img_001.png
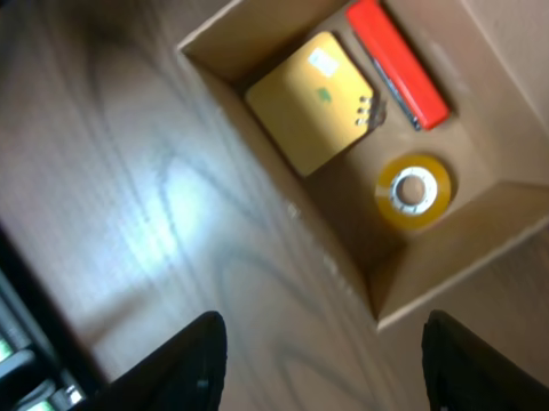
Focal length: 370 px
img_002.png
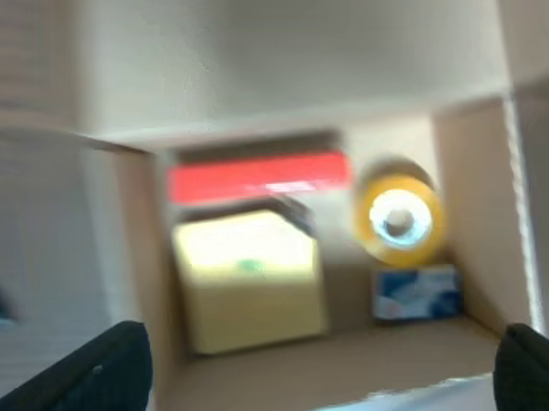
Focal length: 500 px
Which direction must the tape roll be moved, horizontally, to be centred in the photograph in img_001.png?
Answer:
left
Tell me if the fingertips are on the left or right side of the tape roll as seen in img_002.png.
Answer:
left
